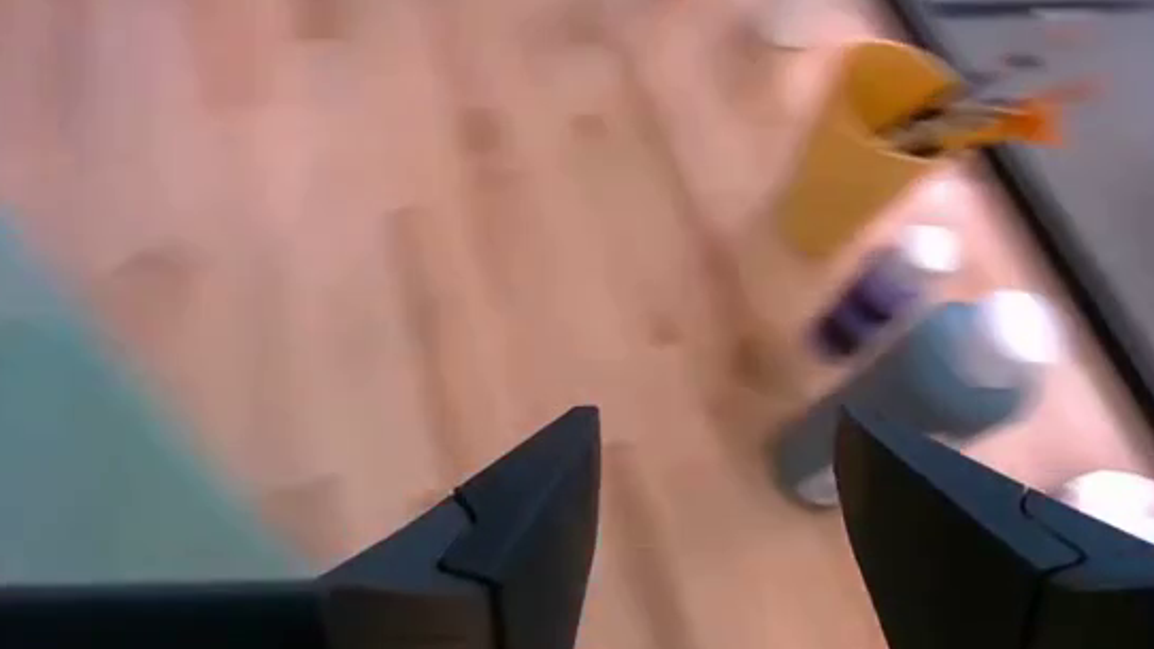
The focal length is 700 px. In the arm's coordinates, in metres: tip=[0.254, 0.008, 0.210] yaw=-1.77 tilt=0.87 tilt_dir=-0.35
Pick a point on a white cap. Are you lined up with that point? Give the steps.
White cap: at (1014, 345)
Where the gripper would land if it went straight down: (599, 609)
Offset right in the image: about 0.112 m
Offset up in the image: about 0.062 m
Image right, in the arm's axes = (cos(yaw), sin(yaw)) = (cos(-1.77), sin(-1.77)) = (-0.198, -0.980)
Image up, in the arm's axes = (-sin(yaw), cos(yaw)) = (0.980, -0.198)
Move = offset right * image right + offset up * image up = 0.112 * (-0.198, -0.980) + 0.062 * (0.980, -0.198) = (0.039, -0.122) m
Goal = tip + move = (0.254, 0.008) + (0.039, -0.122) = (0.293, -0.114) m
Distance to move = sqrt(0.039^2 + (-0.122)^2) = 0.128 m
Lined up (within 0.02 m)? 0.128 >= 0.02, so no
